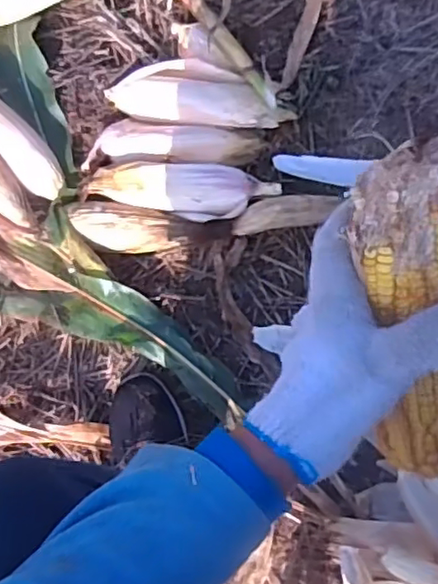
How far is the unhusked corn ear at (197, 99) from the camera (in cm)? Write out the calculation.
Endpoints: (105, 99), (286, 113)
Actual span ≈ 24.8 cm
Span in the image = √((286 - 105)² + (113 - 99)²) = 182 px
Focal length ≈ 600 px
Depth = focal length × actual span / span in the image = 600 × 24.8 / 182 = 81.8 cm
